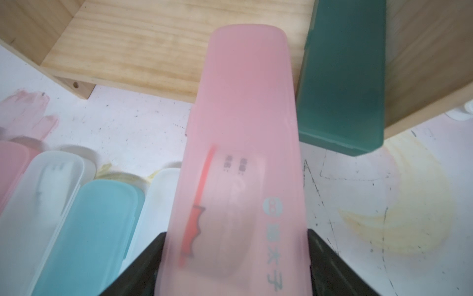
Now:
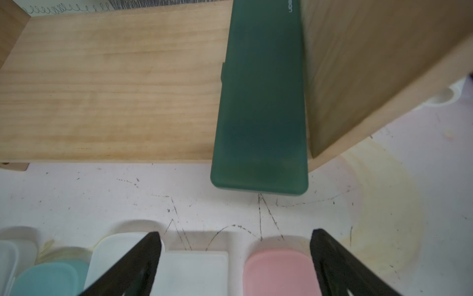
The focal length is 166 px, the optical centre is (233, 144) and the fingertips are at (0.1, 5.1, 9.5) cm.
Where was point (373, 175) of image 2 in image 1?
[413, 168]
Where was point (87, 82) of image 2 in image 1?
[170, 26]
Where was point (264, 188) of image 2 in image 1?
[340, 140]
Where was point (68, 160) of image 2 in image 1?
[150, 90]
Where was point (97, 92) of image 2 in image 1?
[180, 37]
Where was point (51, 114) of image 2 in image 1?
[135, 46]
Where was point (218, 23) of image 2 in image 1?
out of view
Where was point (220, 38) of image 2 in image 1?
[298, 12]
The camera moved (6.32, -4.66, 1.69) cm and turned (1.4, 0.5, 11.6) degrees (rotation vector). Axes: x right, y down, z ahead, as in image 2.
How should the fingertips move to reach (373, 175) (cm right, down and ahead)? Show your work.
Same point in image 1: (413, 168)
Lens distortion: small
Without the rotation = (413, 168) rotated by (-1.4, -0.5, -11.6) degrees = (412, 136)
Parallax in x = 412 − 373 = 39 px
Pixels from centre = 412 − 233 = 179 px
Depth = (focal length × move right − pixels from centre × move ahead) / parallax = (166 × 6.32 − 179 × 1.69) / 39 = (1049.12 − 302.51) / 39 = 746.61 / 39 = 19.1 cm
Right of the camera ≈ 16.2 cm
Down from the camera ≈ 3.3 cm
Offset = (right, down, depth) − fingertips = (16.2, 3.3, 19.1) − (0.1, 5.1, 9.5) = (16.1, -1.8, 9.6) cm
Would the fingertips close on that exact spot? no
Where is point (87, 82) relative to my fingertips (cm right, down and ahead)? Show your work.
Same point in image 1: (170, 26)
Lens distortion: small
Without the rotation = (170, 26) rotated by (-1.4, -0.5, -11.6) degrees = (148, 46)
Parallax in x = 148 − 87 = 61 px
Pixels from centre = 148 − 233 = -85 px
Depth = (focal length × move right − pixels from centre × move ahead) / parallax = (166 × 6.32 − (-85) × 1.69) / 61 = (1049.12 − (-143.65)) / 61 = 1192.77 / 61 = 19.6 cm
Right of the camera ≈ -17.4 cm
Down from the camera ≈ -6.8 cm
Offset = (right, down, depth) − fingertips = (-17.4, -6.8, 19.6) − (0.1, 5.1, 9.5) = (-17.5, -11.9, 10.1) cm
Would the fingertips close on that exact spot? no
